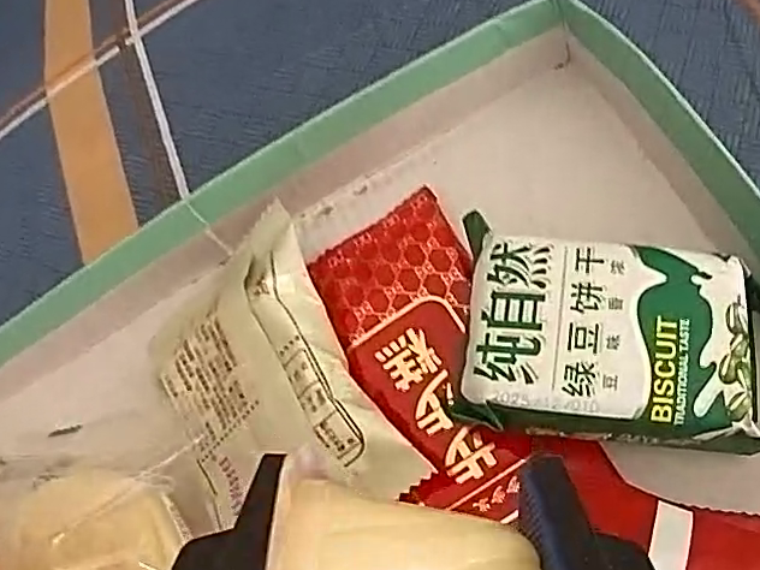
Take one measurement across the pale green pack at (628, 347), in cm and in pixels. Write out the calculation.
True size ≈ 4.1 cm
Opposite edges: (620, 438), (639, 245)
Apparent size = √((639 - 620)² + (438 - 245)²) = 194 px
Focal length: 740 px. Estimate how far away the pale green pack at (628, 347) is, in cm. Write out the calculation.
Depth = focal length × true size / apparent size = 740 × 4.1 / 194 = 15.6 cm
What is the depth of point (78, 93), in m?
0.268
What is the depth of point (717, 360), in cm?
14.2
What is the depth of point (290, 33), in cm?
24.5
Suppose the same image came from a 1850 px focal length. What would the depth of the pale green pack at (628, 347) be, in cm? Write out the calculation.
Depth = focal length × true size / apparent size = 1850 × 4.1 / 194 = 39.1 cm
